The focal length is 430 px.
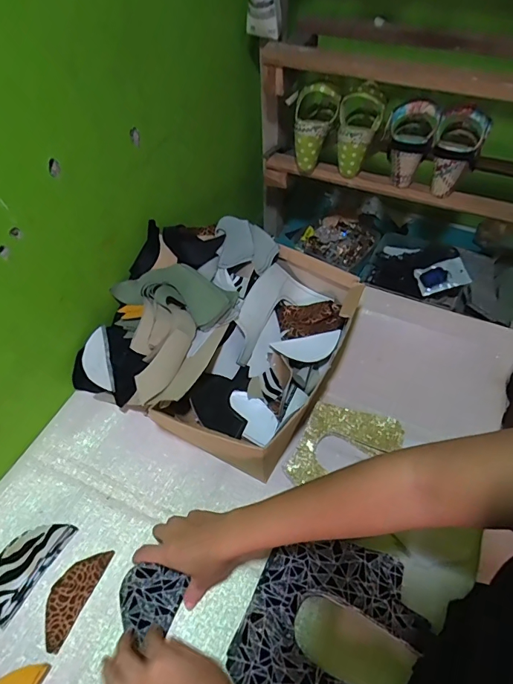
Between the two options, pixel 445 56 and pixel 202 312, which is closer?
pixel 202 312

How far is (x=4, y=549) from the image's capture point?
52.6 cm

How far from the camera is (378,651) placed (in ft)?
1.56

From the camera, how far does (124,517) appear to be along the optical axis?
22.12 inches

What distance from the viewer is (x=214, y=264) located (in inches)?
27.06

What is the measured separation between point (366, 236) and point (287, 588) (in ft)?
2.49

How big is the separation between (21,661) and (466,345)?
730mm

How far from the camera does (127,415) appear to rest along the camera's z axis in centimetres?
64.3

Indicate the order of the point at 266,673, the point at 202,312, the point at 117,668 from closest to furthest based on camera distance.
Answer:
the point at 117,668 → the point at 266,673 → the point at 202,312

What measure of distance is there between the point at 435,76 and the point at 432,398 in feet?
1.60

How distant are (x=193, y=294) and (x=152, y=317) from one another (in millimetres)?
73

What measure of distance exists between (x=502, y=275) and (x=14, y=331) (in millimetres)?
959

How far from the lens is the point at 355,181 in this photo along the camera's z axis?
2.751 ft

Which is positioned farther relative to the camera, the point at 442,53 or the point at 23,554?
the point at 442,53

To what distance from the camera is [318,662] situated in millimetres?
477

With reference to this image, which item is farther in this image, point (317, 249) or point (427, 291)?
point (317, 249)

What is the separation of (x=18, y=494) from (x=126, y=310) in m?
0.30

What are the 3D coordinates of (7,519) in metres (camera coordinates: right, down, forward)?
(-0.324, 0.231, 0.560)

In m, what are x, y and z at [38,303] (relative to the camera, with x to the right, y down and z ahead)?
(-0.287, -0.050, 0.566)

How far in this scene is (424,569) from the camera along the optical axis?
52.2 centimetres

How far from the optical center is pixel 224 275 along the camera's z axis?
0.67 m

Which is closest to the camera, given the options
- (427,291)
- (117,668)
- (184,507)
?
(117,668)

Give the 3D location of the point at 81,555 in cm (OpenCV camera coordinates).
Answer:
(-21.6, 26.3, 53.1)
